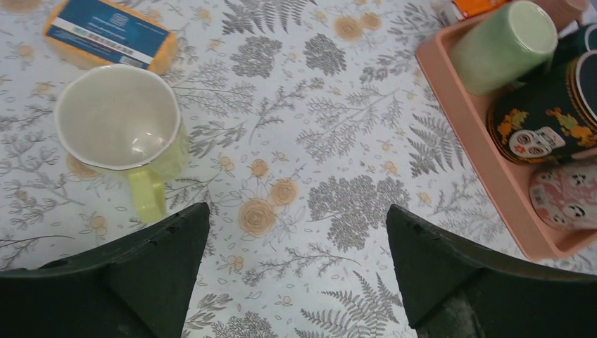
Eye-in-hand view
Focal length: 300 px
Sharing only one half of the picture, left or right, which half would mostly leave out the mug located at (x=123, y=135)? Right.
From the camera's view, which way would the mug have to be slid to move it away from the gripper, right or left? Left.
